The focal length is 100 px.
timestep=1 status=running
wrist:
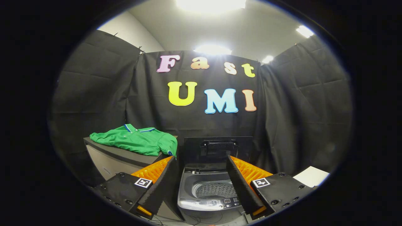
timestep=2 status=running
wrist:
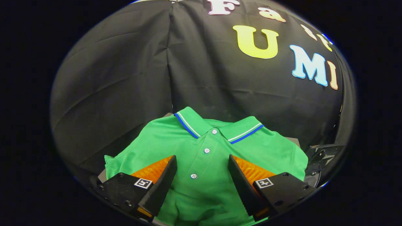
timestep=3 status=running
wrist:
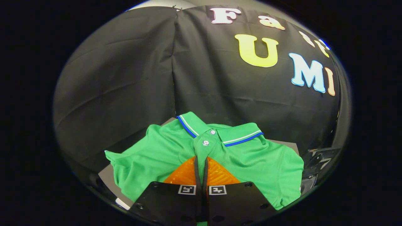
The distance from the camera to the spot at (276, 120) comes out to 62.1 cm.
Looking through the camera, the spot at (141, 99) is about 49.5 cm away.
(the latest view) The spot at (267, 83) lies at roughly 56.1 cm from the camera.
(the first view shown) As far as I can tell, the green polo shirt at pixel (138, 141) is 29.2 cm from the camera.
